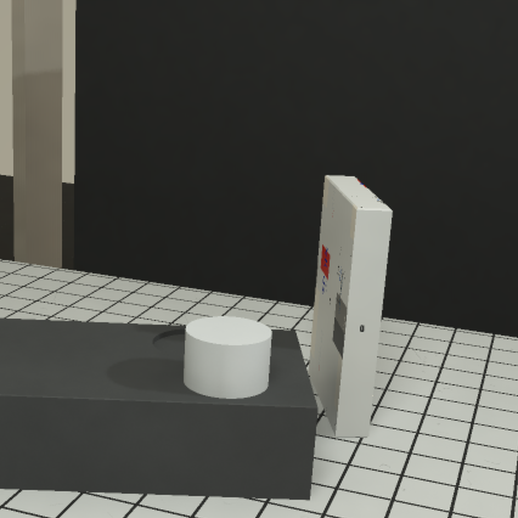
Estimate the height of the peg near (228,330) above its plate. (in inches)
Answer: 1.1
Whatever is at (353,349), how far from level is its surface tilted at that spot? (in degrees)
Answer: 90
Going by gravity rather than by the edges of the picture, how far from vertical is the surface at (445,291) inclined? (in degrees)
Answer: 0
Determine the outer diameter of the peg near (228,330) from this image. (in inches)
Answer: 1.7
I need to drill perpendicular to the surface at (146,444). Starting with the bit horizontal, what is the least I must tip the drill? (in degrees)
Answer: 0
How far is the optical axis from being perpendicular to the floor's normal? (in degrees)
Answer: 15
